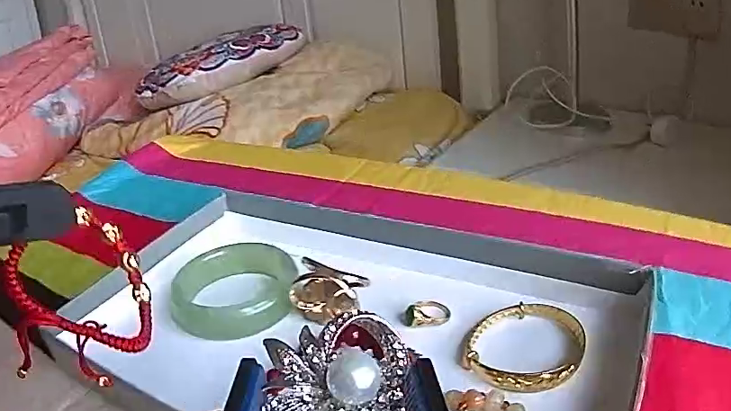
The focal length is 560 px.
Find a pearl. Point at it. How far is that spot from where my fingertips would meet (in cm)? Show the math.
Where the fingertips would meet: pixel (338, 394), depth ≈ 12.9 cm
Pearl: pixel (352, 376), depth ≈ 13.7 cm
Forward = object depth − fingertip depth = 13.7 − 12.9 = 0.8 cm
Right of the fingertips ≈ 0.4 cm
Down from the fingertips ≈ -0.3 cm
Distance = √(forward² + right² + down²) = √(0.8² + 0.4² + (-0.3)²) = 0.9 cm
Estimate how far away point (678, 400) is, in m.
0.216
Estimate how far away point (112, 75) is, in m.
1.284
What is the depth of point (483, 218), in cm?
38.1
